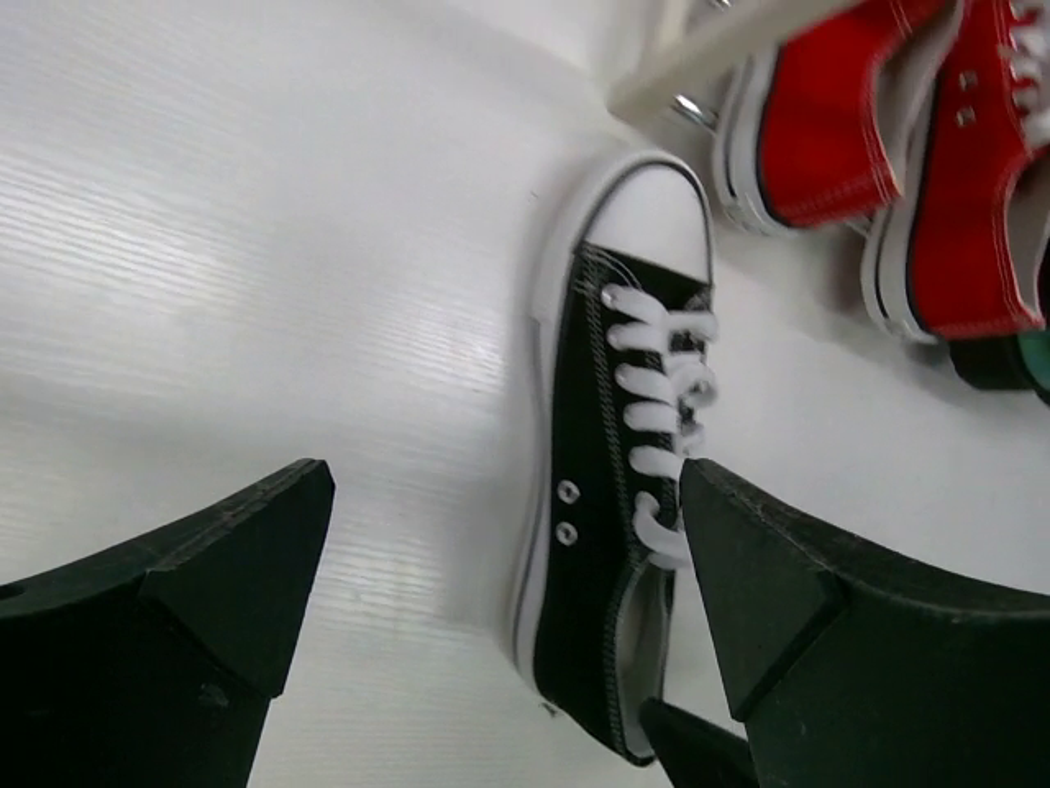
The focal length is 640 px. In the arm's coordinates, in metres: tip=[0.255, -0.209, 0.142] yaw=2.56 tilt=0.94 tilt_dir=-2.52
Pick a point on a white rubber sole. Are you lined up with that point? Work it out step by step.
White rubber sole: pixel (611, 171)
Where the gripper would land if lowered vertically: (374, 433)
Error right in the picture ~ 0.093 m
Error up in the picture ~ 0.109 m
Picture right, in the arm's axes = (cos(yaw), sin(yaw)) = (cos(2.56), sin(2.56)) = (-0.836, 0.549)
Picture up, in the arm's axes = (-sin(yaw), cos(yaw)) = (-0.549, -0.836)
Move = error right * picture right + error up * picture up = 0.093 * (-0.836, 0.549) + 0.109 * (-0.549, -0.836) = (-0.138, -0.040) m
Target = tip + move = (0.255, -0.209) + (-0.138, -0.040) = (0.117, -0.249) m
Length of the move = sqrt((-0.138)**2 + (-0.040)**2) = 0.144 m
Lined up (within 0.02 m)? 0.144 >= 0.02, so no
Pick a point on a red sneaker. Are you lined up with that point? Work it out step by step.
Red sneaker: pixel (817, 110)
Where the gripper would land if lowered vertically: (374, 433)
Error right in the picture ~ 0.166 m
Error up in the picture ~ 0.132 m
Picture right, in the arm's axes = (cos(yaw), sin(yaw)) = (cos(2.56), sin(2.56)) = (-0.836, 0.549)
Picture up, in the arm's axes = (-sin(yaw), cos(yaw)) = (-0.549, -0.836)
Move = error right * picture right + error up * picture up = 0.166 * (-0.836, 0.549) + 0.132 * (-0.549, -0.836) = (-0.211, -0.019) m
Target = tip + move = (0.255, -0.209) + (-0.211, -0.019) = (0.044, -0.228) m
Length of the move = sqrt((-0.211)**2 + (-0.019)**2) = 0.212 m
Lined up (within 0.02 m)? 0.212 >= 0.02, so no
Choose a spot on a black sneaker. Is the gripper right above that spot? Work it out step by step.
Black sneaker: pixel (620, 304)
Where the gripper would land if lowered vertically: (374, 433)
Error right in the picture ~ 0.088 m
Error up in the picture ~ 0.052 m
Picture right, in the arm's axes = (cos(yaw), sin(yaw)) = (cos(2.56), sin(2.56)) = (-0.836, 0.549)
Picture up, in the arm's axes = (-sin(yaw), cos(yaw)) = (-0.549, -0.836)
Move = error right * picture right + error up * picture up = 0.088 * (-0.836, 0.549) + 0.052 * (-0.549, -0.836) = (-0.102, 0.005) m
Target = tip + move = (0.255, -0.209) + (-0.102, 0.005) = (0.153, -0.204) m
Length of the move = sqrt((-0.102)**2 + 0.005**2) = 0.102 m
Lined up (within 0.02 m)? 0.102 >= 0.02, so no
